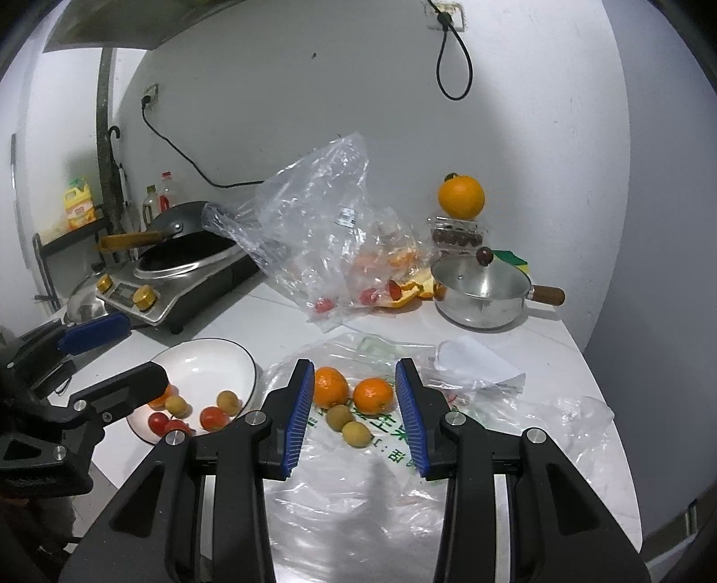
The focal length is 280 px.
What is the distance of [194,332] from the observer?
401mm

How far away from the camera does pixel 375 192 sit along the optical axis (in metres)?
0.64

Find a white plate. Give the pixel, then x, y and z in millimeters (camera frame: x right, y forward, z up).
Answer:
(210,363), at (-189, 320, -93)

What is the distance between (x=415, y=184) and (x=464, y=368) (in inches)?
19.45

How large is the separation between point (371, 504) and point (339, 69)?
78.9 cm

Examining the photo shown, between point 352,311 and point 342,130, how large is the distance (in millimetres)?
449

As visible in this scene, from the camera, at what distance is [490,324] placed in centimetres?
36.6

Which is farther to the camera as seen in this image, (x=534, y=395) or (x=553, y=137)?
(x=553, y=137)

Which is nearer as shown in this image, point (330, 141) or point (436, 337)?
point (436, 337)

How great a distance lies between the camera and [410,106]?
52.0 centimetres

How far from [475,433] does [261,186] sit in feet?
1.25

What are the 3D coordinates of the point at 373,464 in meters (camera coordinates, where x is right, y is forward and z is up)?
(0.017, 0.212, -0.153)

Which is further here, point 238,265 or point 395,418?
point 238,265

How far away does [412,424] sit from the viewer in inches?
3.29

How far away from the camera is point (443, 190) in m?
0.50

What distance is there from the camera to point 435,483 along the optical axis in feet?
0.60

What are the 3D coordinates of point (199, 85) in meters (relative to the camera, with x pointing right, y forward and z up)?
(-0.488, 0.581, 0.652)

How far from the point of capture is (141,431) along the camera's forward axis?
7.86 inches
